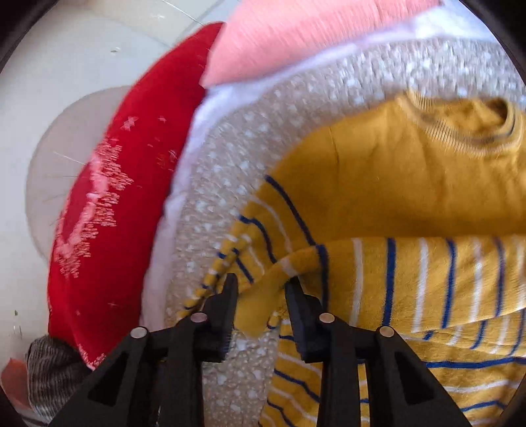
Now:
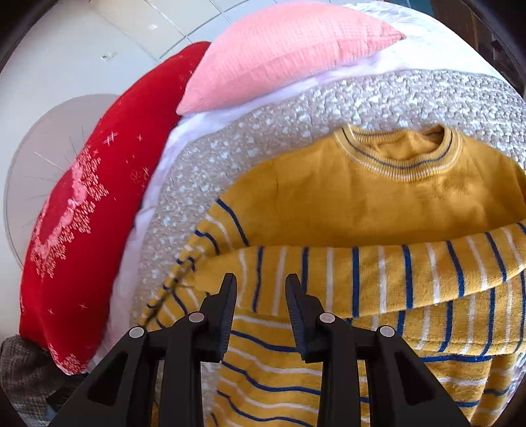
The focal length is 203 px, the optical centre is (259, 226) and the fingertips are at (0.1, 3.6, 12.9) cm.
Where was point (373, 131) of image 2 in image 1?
[435, 99]
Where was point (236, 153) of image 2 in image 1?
[277, 124]
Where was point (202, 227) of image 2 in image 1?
[248, 211]
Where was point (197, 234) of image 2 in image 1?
[242, 220]
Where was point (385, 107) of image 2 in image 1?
[439, 74]
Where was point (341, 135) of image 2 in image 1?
[404, 99]
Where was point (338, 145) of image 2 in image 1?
[403, 110]
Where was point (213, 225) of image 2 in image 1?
[261, 209]
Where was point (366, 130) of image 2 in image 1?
[427, 96]
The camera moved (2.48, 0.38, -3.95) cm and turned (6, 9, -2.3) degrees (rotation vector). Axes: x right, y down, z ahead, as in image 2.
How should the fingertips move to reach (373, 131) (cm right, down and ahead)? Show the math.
In image 1: (435, 99)
Lens distortion: too large to triangulate
Estimated depth ≈ 17.2 cm
Right of the camera ≈ 12.0 cm
Down from the camera ≈ -10.0 cm
From the fingertips = (right, down, depth) - fingertips = (12.0, -10.0, 17.2) - (0.1, 3.6, 12.9) = (11.9, -13.6, 4.3) cm
Is that point where the fingertips would close? no
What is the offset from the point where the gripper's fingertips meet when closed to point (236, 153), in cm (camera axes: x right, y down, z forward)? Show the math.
In image 1: (277, 124)
Lens distortion: too large to triangulate
Estimated depth ≈ 29.8 cm
Right of the camera ≈ -3.6 cm
Down from the camera ≈ -11.3 cm
From the fingertips = (right, down, depth) - fingertips = (-3.6, -11.3, 29.8) - (0.1, 3.6, 12.9) = (-3.7, -14.9, 16.9) cm
Is that point where the fingertips would close? no
